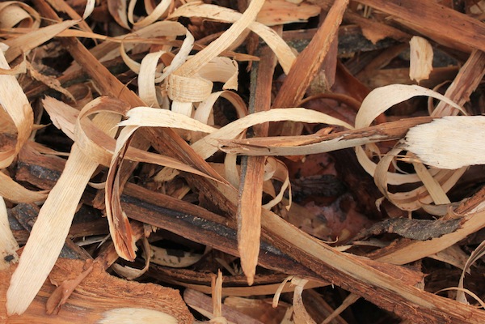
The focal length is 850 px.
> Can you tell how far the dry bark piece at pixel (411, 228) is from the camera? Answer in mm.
477 mm
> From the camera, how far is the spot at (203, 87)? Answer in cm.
49.0 cm
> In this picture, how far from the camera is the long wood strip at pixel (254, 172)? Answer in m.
0.473 m
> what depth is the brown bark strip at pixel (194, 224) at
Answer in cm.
48.9 cm
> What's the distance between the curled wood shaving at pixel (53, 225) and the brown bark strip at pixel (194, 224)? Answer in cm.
8.0 cm
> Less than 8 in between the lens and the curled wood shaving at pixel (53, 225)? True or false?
false
